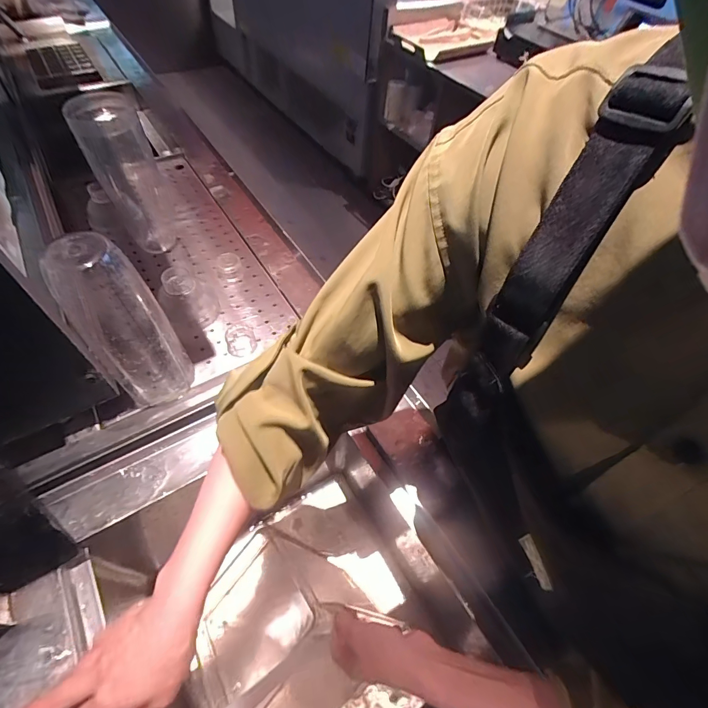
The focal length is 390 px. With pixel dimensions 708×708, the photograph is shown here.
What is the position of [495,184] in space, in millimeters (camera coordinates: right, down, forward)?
(74, -88, 203)

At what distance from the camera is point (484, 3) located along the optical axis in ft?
5.664

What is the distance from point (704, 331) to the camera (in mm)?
162

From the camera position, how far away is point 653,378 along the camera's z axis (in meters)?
0.179

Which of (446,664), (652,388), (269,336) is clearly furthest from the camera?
(269,336)

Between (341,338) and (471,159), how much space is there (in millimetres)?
136

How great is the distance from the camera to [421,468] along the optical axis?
0.506 m

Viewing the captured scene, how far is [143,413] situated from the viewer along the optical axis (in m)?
0.514

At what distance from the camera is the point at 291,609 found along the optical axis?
55.5cm

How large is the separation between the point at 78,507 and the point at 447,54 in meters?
1.907

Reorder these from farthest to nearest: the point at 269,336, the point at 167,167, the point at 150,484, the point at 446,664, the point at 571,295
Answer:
the point at 167,167 → the point at 269,336 → the point at 150,484 → the point at 446,664 → the point at 571,295

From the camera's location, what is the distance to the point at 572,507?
22.2cm

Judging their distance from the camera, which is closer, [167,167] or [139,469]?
[139,469]

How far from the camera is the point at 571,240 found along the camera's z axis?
0.193 metres

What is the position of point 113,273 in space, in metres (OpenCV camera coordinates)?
(-0.229, -0.077, 0.372)

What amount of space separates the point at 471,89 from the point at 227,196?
4.396ft

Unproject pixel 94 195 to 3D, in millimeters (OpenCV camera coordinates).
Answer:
(-441, -270, 664)

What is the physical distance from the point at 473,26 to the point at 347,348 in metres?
2.013

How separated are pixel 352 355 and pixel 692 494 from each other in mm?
200

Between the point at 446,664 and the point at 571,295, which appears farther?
the point at 446,664

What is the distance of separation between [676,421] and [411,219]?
0.171 meters

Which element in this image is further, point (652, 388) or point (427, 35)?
point (427, 35)

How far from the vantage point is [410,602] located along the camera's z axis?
648 millimetres
